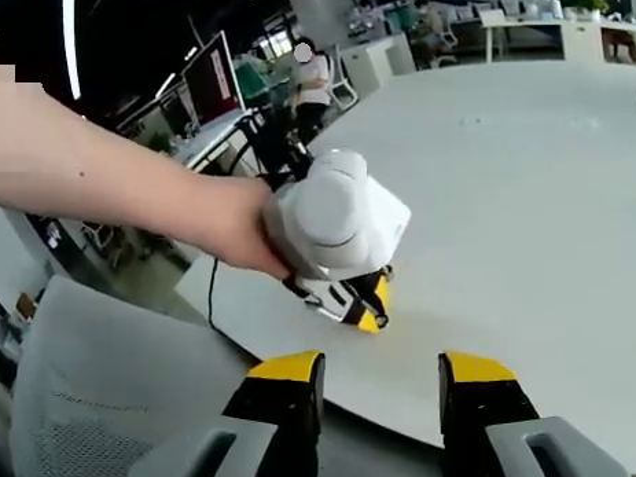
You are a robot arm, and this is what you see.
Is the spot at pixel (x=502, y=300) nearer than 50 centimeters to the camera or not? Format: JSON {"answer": true}
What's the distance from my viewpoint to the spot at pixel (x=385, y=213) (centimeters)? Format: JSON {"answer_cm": 17.3}
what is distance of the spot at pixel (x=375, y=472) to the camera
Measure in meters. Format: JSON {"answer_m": 0.180}
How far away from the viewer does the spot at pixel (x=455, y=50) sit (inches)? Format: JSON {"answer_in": 131.0}
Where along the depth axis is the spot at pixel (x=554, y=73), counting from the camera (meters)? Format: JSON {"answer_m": 0.548}
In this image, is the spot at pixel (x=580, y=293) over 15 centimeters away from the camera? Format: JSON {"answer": true}
